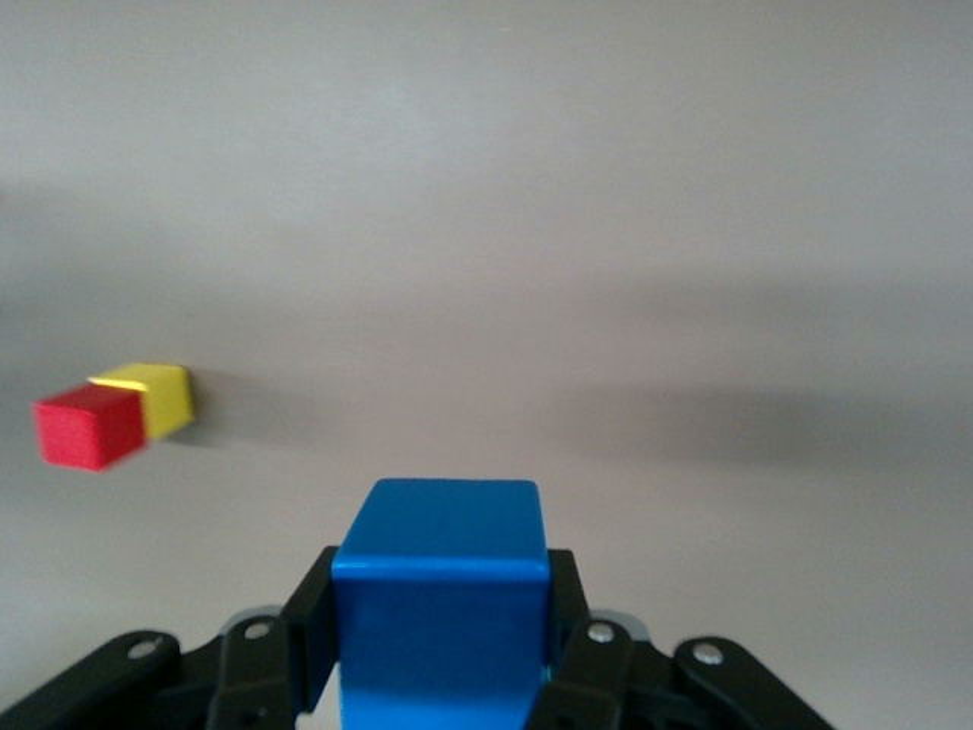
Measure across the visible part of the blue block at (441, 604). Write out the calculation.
Physical size: about 4.9 cm
Opposite edges: (335, 604), (551, 604)
Size in pixels = 551 - 335 = 216 px
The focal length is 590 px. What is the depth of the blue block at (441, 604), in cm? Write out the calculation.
Depth = focal length * physical size / size in pixels = 590 * 4.9 / 216 = 13.4 cm
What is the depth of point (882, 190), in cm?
37.5
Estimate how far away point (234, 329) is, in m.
0.48
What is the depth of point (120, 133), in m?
0.45
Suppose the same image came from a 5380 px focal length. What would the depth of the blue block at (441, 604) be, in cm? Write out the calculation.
Depth = focal length * physical size / size in pixels = 5380 * 4.9 / 216 = 122.0 cm
